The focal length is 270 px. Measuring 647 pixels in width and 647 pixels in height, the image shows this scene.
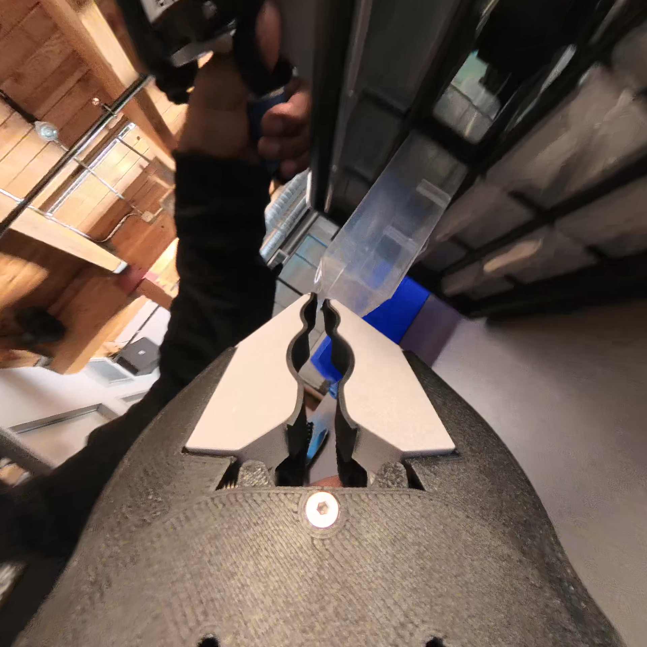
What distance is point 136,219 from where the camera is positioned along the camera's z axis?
9.945ft

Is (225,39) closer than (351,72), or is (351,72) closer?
(351,72)

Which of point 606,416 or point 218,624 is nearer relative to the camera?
point 218,624

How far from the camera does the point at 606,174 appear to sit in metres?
0.120

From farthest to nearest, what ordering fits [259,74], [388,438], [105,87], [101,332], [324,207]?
[101,332]
[105,87]
[324,207]
[259,74]
[388,438]

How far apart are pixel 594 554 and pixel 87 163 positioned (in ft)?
11.004

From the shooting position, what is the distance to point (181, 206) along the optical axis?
253mm

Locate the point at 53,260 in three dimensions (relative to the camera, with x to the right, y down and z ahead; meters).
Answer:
(-2.583, -0.605, 2.599)

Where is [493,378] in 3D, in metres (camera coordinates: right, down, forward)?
(0.131, 0.043, 0.210)

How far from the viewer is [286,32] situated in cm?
16.3

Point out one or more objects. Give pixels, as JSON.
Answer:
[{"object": "clear plastic drawer", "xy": [378, 245]}]

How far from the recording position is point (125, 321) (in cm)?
382.2

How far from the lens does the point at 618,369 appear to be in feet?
0.444

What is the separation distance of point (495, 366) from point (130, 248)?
12.110 feet

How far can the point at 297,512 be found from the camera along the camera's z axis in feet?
0.164

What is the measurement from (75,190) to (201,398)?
3.348 meters

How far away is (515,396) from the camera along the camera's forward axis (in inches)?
7.10

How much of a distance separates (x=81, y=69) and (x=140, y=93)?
39.0 centimetres
